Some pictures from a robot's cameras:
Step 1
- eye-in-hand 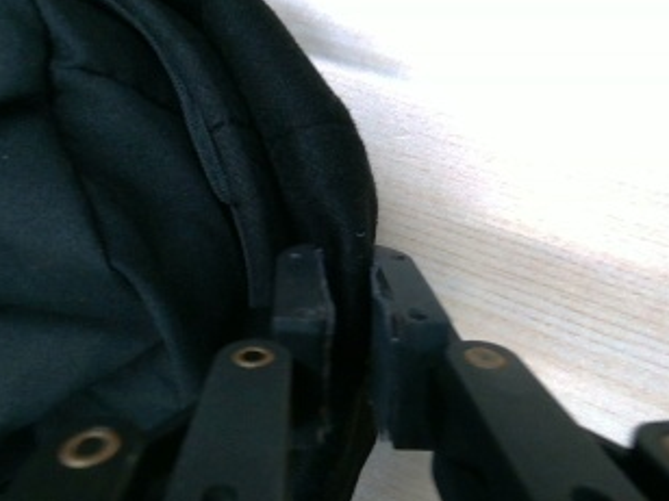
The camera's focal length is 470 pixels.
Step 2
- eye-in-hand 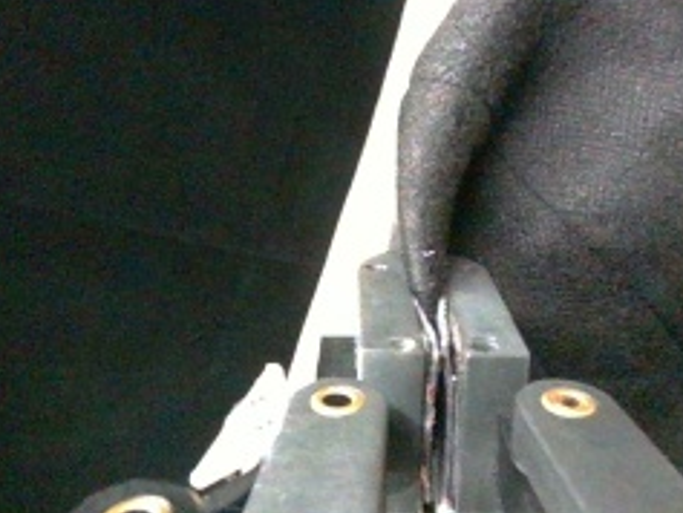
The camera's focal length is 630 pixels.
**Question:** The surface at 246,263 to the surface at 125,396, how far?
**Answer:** 14.1 inches

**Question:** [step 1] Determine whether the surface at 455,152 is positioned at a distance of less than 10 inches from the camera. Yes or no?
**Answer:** Yes

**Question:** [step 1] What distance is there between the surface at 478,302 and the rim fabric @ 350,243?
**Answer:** 2.2 inches

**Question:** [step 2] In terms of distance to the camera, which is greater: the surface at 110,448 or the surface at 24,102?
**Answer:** The surface at 110,448

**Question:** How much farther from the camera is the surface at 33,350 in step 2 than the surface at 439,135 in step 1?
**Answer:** 39.7 inches

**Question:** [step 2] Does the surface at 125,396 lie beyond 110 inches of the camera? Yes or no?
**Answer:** No

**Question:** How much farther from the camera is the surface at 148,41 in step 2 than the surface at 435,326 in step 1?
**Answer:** 39.9 inches

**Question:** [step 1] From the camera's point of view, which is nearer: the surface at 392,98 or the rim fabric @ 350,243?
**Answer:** The rim fabric @ 350,243

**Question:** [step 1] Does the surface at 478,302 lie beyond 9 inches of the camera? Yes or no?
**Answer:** No

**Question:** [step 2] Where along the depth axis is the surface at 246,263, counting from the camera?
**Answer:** 51.5 inches

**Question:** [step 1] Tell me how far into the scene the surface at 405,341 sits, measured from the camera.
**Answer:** 3.0 inches

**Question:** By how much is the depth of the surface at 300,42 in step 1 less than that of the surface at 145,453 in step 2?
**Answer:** 46.4 inches

